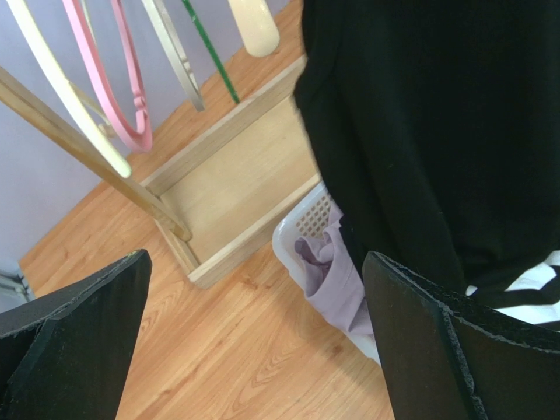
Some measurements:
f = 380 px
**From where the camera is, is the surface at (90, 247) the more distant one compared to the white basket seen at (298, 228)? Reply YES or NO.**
YES

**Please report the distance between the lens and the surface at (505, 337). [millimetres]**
approximately 71 millimetres

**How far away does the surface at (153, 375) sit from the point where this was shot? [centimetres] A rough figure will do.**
approximately 59 centimetres

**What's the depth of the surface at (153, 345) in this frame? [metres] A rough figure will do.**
approximately 0.61 metres

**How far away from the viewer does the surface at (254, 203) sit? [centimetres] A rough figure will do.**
approximately 67 centimetres

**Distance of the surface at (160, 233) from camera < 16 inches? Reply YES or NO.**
NO

